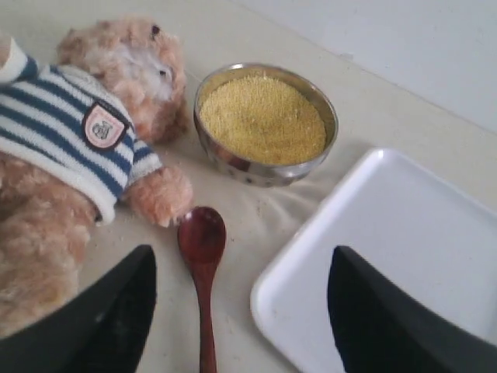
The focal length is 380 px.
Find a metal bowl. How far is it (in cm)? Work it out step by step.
Location: (247, 171)
Endpoints: (196, 93), (326, 155)
Apparent span = √((326 - 196)² + (155 - 93)²) = 144 px
Physical span ≈ 13.5 cm
Depth = focal length × physical span / apparent span = 380 × 13.5 / 144 = 35.6 cm
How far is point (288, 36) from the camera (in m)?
0.578
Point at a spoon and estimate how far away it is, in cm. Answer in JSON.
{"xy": [203, 229], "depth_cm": 32.8}
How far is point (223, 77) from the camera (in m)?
0.392
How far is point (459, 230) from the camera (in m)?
0.393
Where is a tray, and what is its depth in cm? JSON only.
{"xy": [423, 233], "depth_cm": 38.4}
